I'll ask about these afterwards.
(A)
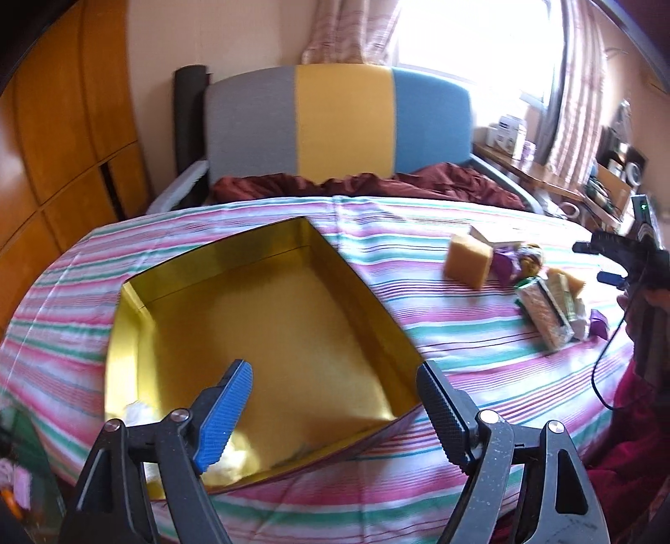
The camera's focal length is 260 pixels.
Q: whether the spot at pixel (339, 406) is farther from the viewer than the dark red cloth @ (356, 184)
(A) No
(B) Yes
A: (A) No
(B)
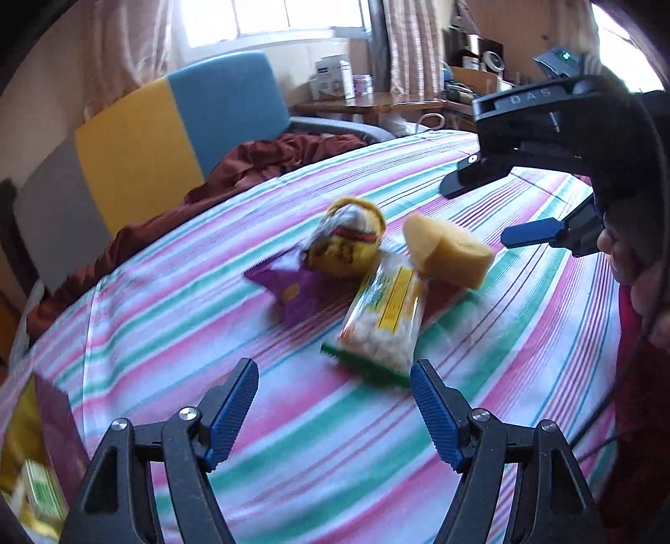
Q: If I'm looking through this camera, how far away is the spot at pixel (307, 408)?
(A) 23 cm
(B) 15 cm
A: (B) 15 cm
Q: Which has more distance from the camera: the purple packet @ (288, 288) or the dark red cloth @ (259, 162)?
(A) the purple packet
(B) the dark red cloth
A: (B) the dark red cloth
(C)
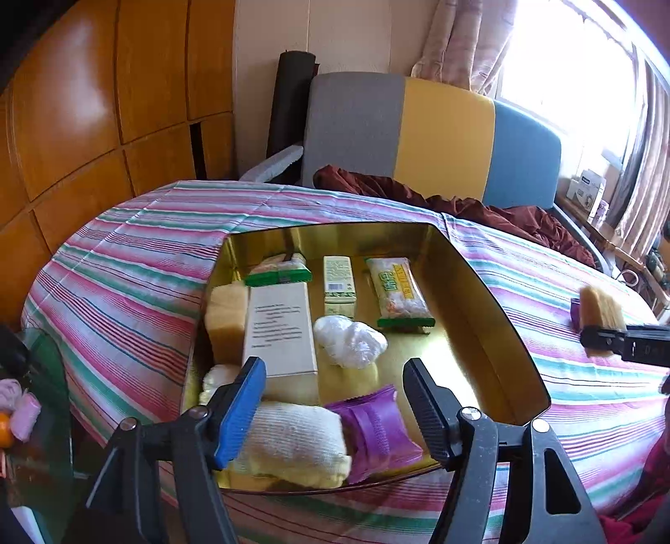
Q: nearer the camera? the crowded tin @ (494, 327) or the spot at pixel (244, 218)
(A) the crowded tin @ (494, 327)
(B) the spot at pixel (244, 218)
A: (A) the crowded tin @ (494, 327)
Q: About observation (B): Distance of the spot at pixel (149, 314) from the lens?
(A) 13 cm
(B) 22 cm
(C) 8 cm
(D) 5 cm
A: (B) 22 cm
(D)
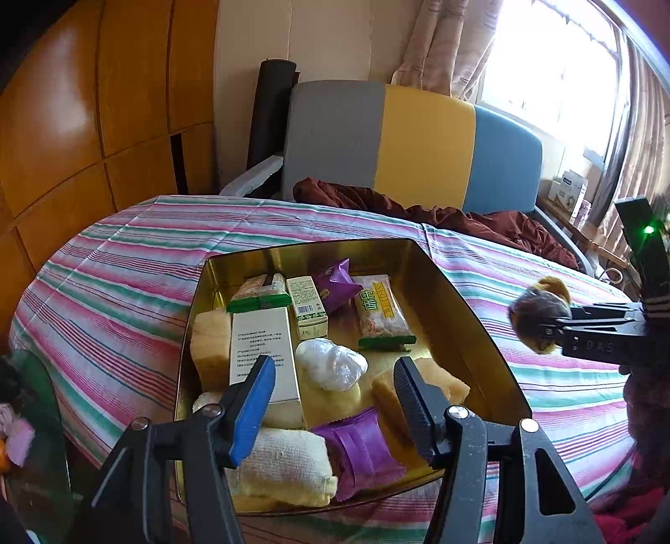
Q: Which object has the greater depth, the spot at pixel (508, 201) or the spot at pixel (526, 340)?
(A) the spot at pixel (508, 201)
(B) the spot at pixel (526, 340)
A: (A) the spot at pixel (508, 201)
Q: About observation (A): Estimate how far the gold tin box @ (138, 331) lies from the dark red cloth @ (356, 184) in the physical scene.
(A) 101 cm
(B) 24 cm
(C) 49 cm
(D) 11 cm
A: (C) 49 cm
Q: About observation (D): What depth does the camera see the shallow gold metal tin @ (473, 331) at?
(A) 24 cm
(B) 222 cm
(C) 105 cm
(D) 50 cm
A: (A) 24 cm
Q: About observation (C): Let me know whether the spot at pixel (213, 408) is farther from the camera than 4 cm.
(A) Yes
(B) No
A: (A) Yes
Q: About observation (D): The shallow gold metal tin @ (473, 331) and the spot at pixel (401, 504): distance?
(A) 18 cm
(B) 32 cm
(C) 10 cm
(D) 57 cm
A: (A) 18 cm
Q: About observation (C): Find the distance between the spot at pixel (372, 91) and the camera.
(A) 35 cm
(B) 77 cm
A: (B) 77 cm
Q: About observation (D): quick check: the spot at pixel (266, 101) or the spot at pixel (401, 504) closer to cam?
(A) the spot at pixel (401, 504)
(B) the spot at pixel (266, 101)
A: (A) the spot at pixel (401, 504)
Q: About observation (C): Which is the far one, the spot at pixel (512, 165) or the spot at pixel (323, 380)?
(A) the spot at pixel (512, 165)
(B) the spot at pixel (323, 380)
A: (A) the spot at pixel (512, 165)
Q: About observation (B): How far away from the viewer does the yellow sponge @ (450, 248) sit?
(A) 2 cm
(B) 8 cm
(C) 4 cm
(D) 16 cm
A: (D) 16 cm
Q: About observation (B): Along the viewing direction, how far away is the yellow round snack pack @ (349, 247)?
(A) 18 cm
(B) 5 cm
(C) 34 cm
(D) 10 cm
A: (A) 18 cm
